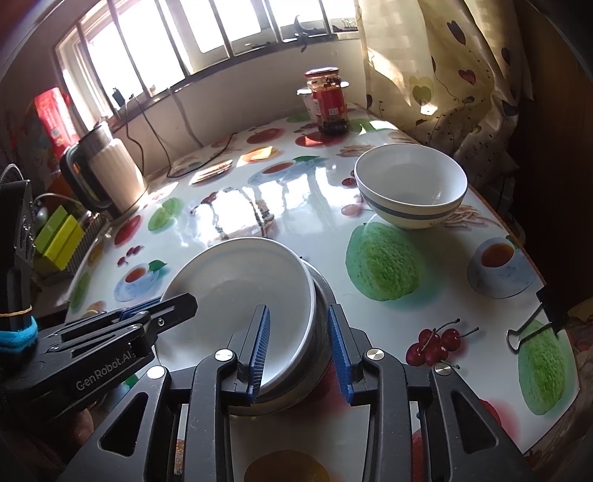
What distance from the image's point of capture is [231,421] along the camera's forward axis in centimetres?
14.0

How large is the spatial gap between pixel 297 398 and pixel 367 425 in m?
0.06

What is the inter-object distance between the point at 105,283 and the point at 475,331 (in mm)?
514

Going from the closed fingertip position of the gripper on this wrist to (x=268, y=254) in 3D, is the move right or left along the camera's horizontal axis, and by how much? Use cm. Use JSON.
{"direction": "left", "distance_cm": 2.0}

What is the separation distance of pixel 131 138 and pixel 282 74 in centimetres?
50.6

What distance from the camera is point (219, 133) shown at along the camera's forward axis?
59.0cm

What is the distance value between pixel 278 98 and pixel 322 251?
536 millimetres

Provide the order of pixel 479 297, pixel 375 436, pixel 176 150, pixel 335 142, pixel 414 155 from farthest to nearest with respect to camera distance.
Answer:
pixel 176 150
pixel 335 142
pixel 414 155
pixel 479 297
pixel 375 436

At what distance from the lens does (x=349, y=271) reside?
0.20m

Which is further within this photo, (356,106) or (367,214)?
(356,106)

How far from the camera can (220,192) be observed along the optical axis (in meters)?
0.36

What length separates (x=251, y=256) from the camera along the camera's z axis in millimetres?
158

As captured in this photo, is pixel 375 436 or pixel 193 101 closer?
pixel 375 436

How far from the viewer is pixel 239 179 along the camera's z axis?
37.0 cm

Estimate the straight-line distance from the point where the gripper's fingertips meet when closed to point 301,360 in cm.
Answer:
2.9

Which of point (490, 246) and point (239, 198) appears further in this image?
point (239, 198)

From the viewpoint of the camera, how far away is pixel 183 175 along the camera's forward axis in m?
0.47

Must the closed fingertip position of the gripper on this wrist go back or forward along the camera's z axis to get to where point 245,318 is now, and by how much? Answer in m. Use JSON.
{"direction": "forward", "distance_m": 0.022}

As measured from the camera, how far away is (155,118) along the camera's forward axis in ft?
1.67

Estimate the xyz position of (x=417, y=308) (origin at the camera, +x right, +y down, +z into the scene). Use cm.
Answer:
(9.9, 4.6, 16.4)

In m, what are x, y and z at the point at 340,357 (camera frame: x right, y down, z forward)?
(0.017, 0.040, 0.080)

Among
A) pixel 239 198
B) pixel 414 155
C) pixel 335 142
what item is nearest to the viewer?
pixel 414 155

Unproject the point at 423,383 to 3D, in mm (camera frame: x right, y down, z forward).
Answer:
(45, 47, 62)

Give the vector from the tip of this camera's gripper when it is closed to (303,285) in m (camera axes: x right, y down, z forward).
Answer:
(0.003, -0.017, 0.002)

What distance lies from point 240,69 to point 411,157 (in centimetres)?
54.5

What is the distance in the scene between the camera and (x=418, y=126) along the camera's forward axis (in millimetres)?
436

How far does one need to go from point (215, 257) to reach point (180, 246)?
17.0 centimetres
